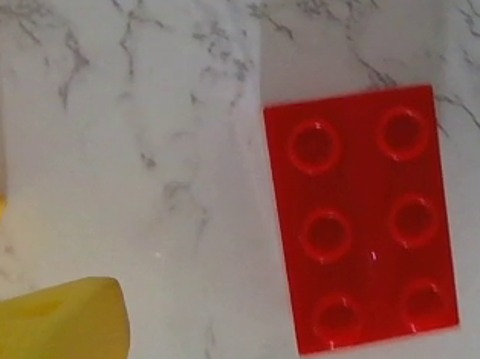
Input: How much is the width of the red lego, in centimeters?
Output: It measures about 3.1 centimeters.
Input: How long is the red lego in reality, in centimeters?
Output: I'd guess 4.6 centimeters.
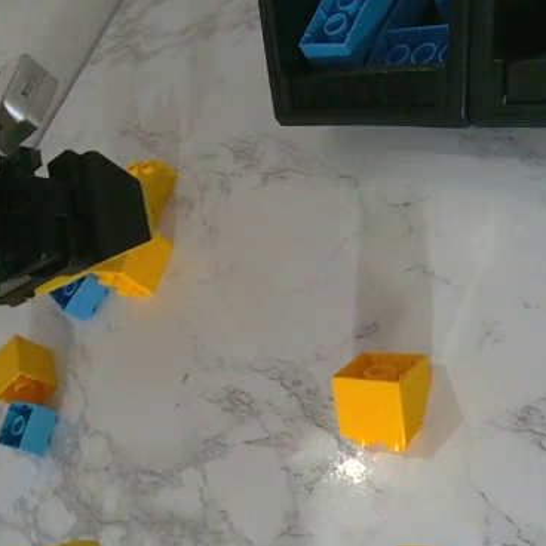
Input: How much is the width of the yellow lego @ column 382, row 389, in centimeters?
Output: It measures about 3.8 centimeters.
